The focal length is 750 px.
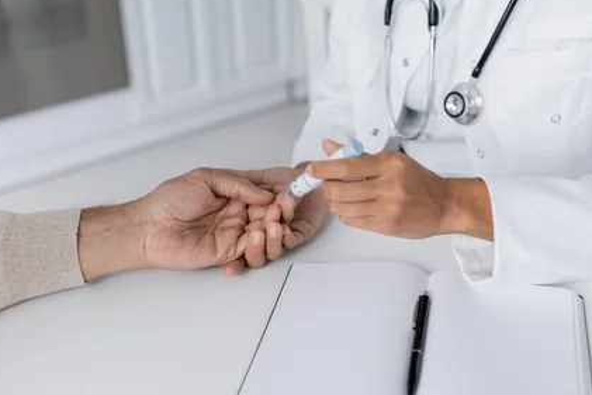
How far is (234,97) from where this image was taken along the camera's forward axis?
7.83ft

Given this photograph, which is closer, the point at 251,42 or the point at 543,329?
the point at 543,329

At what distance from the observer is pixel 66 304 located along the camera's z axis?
917 mm

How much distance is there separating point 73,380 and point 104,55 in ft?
4.97

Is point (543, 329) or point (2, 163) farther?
point (2, 163)

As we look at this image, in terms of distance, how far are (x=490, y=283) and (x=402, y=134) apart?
0.46 meters

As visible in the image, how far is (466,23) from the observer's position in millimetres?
1140

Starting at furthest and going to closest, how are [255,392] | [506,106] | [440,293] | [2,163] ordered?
[2,163], [506,106], [440,293], [255,392]

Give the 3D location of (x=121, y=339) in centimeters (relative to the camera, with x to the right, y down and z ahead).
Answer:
(-20, 16, 84)

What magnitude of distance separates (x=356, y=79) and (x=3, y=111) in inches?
46.1

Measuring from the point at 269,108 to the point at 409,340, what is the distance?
1721 millimetres

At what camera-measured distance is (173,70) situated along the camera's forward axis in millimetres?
2232

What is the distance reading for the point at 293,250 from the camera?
1010 mm

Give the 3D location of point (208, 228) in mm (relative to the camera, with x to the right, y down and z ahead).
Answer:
(-117, 41, 1007)

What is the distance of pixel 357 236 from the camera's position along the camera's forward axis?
1036mm

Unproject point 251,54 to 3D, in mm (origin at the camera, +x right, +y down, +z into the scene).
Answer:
(-141, -448, 2354)

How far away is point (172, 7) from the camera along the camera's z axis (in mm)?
2157

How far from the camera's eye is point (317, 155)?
1.26 metres

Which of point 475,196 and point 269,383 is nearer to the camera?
point 269,383

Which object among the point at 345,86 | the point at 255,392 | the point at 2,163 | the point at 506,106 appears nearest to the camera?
the point at 255,392

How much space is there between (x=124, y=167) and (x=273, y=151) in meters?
0.27

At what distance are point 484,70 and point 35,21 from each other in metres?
1.40

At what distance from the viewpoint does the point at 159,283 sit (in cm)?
94
